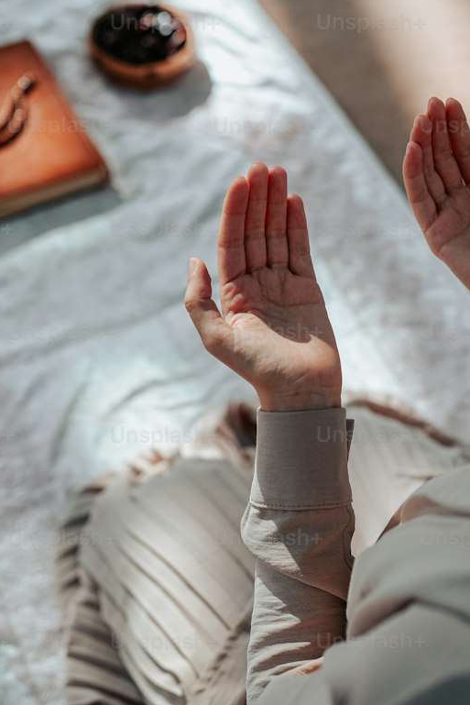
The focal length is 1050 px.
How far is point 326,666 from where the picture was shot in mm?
830

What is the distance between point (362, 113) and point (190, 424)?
3.06 feet

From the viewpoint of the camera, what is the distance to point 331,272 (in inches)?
83.6

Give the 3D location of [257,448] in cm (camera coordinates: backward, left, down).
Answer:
(-108, -2, 10)

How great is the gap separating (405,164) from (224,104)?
1.20 metres

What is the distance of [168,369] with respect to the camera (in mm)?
1983

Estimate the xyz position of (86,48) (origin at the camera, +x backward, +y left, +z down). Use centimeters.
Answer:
(-238, 34, -70)

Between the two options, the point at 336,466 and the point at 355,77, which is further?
the point at 355,77

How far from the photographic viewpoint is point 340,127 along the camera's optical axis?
232cm

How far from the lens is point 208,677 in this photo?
50.5 inches

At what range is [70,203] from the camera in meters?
2.18

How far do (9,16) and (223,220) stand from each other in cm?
152

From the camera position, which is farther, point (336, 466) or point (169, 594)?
point (169, 594)

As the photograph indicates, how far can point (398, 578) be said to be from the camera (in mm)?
771

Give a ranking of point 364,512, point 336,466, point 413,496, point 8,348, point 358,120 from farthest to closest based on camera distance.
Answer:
1. point 358,120
2. point 8,348
3. point 364,512
4. point 336,466
5. point 413,496

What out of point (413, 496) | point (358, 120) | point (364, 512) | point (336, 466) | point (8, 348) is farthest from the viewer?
point (358, 120)

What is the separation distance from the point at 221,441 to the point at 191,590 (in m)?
0.32

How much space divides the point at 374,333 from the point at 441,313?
5.6 inches

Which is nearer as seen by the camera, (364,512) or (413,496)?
(413,496)

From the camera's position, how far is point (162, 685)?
133cm

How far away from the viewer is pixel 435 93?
2475 mm

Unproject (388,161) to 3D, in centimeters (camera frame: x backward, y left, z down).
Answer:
(-233, -35, -43)

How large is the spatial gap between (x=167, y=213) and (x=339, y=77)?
0.62m
